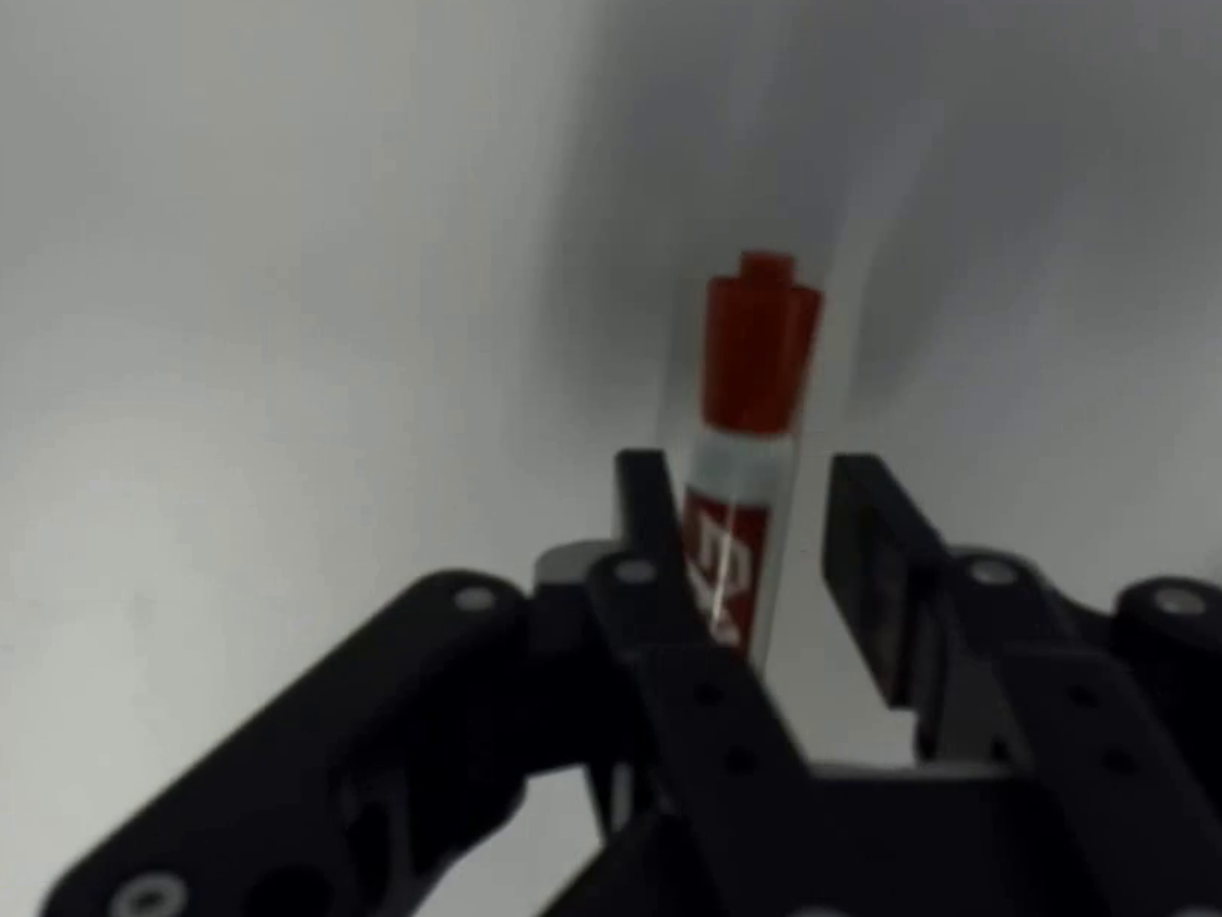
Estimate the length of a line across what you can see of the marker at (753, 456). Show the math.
Actual span ≈ 1.6 cm
Edges: (694, 448), (793, 463)
Span in pixels = √((793 - 694)² + (463 - 448)²) = 100 px
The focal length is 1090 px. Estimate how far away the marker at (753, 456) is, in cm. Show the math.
Depth = focal length · actual span / span in pixels = 1090 · 1.6 / 100 = 17.4 cm
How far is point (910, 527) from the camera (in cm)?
14.1
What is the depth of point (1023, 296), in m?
0.193
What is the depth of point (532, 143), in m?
0.179
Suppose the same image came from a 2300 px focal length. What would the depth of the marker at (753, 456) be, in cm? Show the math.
Depth = focal length · actual span / span in pixels = 2300 · 1.6 / 100 = 36.8 cm
